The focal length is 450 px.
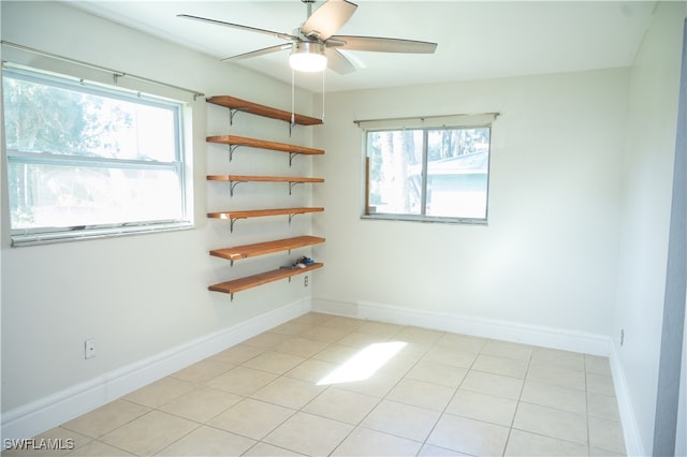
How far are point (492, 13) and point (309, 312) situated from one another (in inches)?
134

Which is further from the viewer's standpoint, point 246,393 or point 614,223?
point 614,223

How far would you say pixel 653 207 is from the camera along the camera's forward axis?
2240 millimetres

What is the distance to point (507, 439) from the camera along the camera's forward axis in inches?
96.2

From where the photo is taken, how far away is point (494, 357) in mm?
3641

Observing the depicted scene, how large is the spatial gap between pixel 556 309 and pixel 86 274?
11.8 feet

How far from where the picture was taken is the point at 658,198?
2121 millimetres

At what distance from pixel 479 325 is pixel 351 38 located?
9.61 ft

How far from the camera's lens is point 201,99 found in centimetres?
337

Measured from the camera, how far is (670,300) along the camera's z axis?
178cm

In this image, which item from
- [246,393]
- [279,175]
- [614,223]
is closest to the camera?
[246,393]

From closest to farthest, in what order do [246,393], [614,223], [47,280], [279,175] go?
1. [47,280]
2. [246,393]
3. [614,223]
4. [279,175]

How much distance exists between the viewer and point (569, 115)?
369cm

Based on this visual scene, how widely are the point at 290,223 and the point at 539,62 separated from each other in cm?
263

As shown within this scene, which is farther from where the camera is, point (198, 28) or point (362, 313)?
point (362, 313)

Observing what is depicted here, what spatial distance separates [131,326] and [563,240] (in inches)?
134

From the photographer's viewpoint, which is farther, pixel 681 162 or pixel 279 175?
pixel 279 175

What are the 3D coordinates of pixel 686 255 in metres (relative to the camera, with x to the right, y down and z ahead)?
(1.33, 0.11, 1.72)

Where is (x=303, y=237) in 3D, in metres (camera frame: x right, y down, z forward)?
(-0.42, 0.09, 4.63)

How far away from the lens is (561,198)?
3756 millimetres

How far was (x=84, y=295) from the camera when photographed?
262 cm

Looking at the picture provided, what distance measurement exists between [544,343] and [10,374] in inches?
151

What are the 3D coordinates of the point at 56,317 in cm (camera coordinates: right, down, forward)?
(-160, 49, 249)
